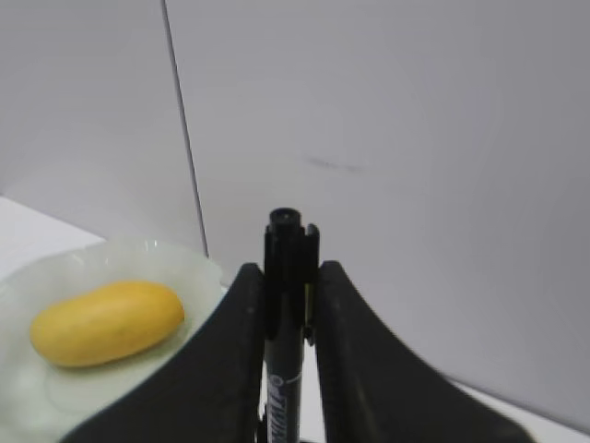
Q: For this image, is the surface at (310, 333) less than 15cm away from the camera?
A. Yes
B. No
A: A. Yes
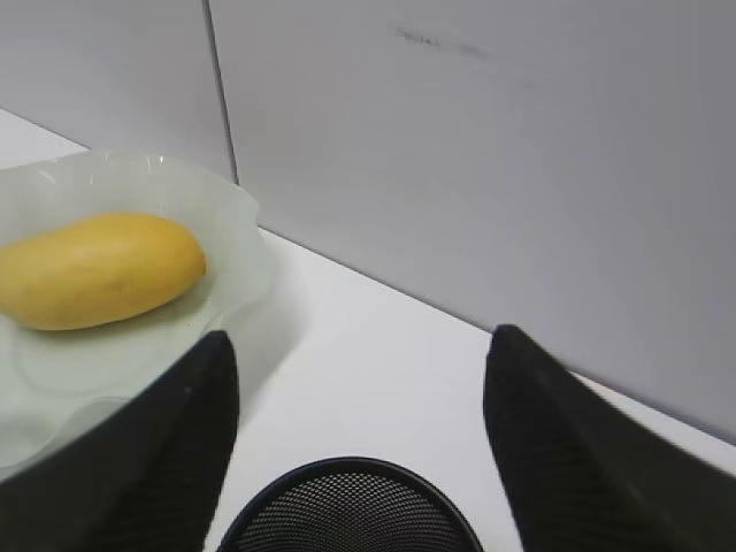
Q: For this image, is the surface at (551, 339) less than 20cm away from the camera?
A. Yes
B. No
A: B. No
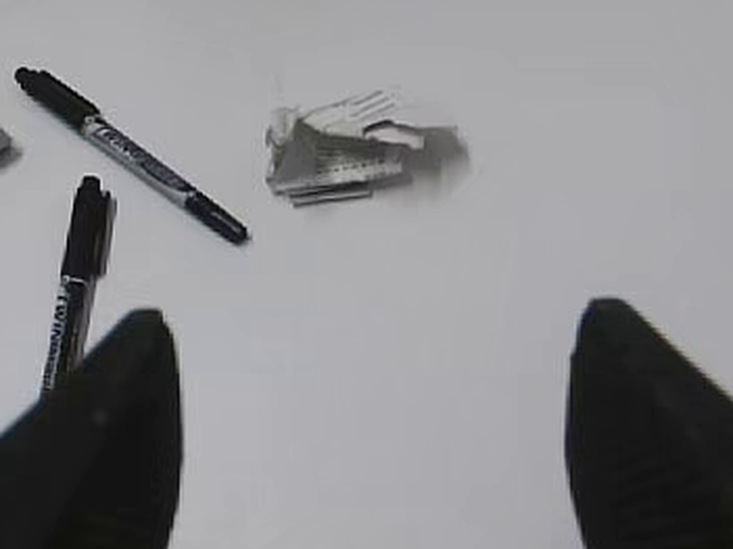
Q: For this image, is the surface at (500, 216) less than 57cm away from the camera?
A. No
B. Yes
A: B. Yes
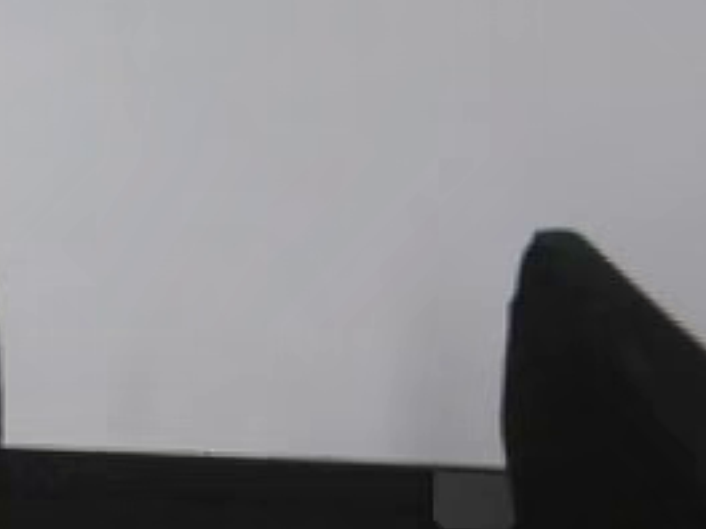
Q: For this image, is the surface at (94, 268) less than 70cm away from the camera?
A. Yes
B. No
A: A. Yes
